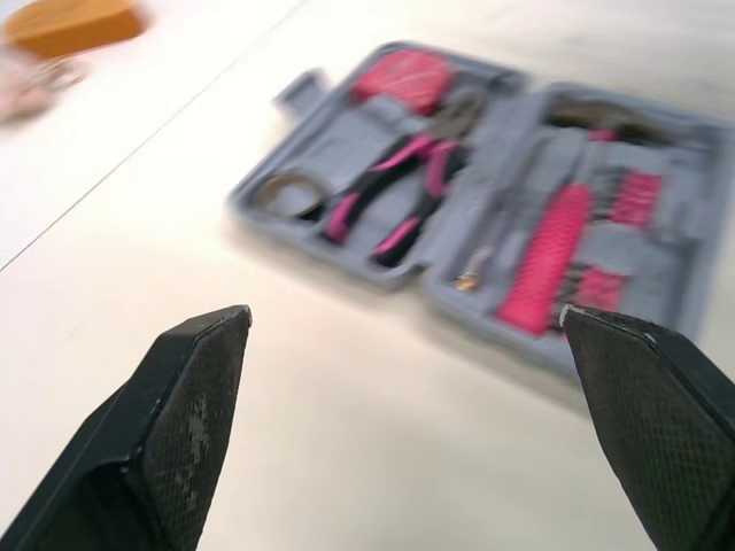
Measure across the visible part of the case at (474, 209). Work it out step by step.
Real size ≈ 24.5 cm
Opposite edges: (264, 157), (711, 268)
Size in the image = √((711 - 264)² + (268 - 157)²) = 461 px
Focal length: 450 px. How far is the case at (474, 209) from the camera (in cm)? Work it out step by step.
Distance = focal length × real size / size in the image = 450 × 24.5 / 461 = 23.9 cm
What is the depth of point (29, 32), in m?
0.40
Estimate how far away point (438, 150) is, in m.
0.27
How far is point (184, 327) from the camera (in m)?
0.08
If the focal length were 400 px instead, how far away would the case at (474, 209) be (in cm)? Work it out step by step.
Distance = focal length × real size / size in the image = 400 × 24.5 / 461 = 21.3 cm
